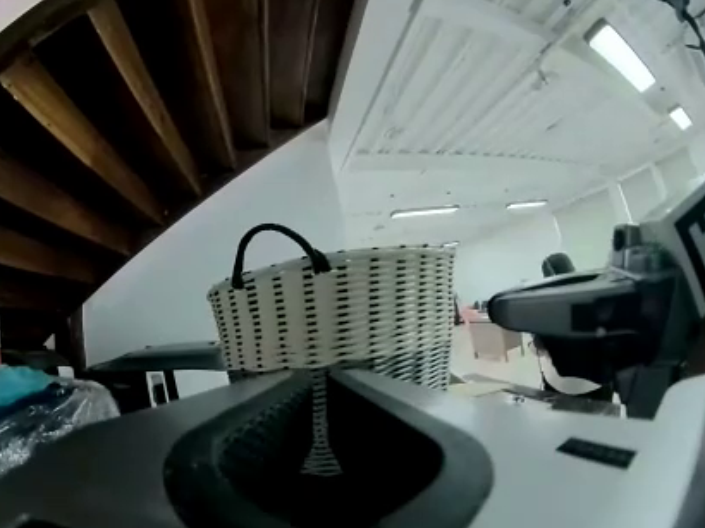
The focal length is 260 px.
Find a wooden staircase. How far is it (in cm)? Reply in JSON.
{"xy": [110, 124], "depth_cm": 79.0}
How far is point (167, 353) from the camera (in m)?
0.94
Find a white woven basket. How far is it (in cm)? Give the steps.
Pixel: (346, 312)
Opposite edges: (325, 367), (334, 253)
Size in pixels = √((334 - 325)² + (367 - 253)²) = 114 px
True size ≈ 13.7 cm
Distance = focal length · true size / size in pixels = 260 · 13.7 / 114 = 31.2 cm
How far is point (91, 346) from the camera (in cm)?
131.1
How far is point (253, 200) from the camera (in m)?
1.62
